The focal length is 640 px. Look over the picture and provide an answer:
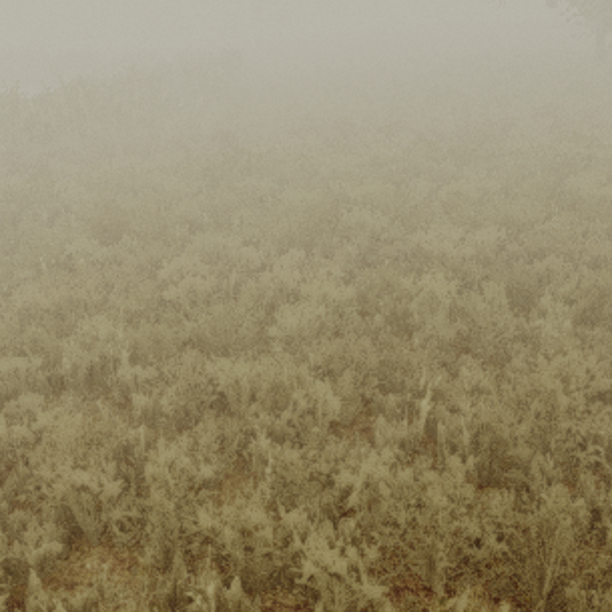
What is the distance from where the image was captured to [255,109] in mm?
18177

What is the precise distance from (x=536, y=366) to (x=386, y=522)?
7.37 ft

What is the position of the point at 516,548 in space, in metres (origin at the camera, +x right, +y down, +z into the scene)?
(1.16, 1.31, 4.01)

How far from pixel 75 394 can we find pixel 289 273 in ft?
9.06

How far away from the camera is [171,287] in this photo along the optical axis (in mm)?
6840

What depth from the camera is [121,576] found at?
4.36 meters

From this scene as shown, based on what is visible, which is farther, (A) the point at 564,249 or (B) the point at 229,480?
(A) the point at 564,249

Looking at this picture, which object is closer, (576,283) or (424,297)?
(424,297)

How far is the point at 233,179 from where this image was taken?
11413 millimetres

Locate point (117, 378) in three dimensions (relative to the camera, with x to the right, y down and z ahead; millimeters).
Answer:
(-1890, 675, 6441)

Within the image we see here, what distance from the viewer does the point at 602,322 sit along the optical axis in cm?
671

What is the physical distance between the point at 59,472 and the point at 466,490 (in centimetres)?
256

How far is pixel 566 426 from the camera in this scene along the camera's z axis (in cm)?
490

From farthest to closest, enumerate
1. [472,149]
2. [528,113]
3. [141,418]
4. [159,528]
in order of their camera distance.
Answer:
[528,113] → [472,149] → [141,418] → [159,528]

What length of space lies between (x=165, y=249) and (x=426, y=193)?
14.4ft

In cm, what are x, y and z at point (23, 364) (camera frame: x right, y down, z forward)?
(-259, 50, 581)

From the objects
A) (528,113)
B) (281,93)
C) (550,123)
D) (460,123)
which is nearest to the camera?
(550,123)

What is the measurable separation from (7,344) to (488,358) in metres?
4.75

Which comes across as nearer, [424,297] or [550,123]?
[424,297]

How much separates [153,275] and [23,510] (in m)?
3.82

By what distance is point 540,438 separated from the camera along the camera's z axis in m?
5.04

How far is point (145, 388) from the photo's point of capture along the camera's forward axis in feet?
20.6

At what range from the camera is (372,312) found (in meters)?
7.13
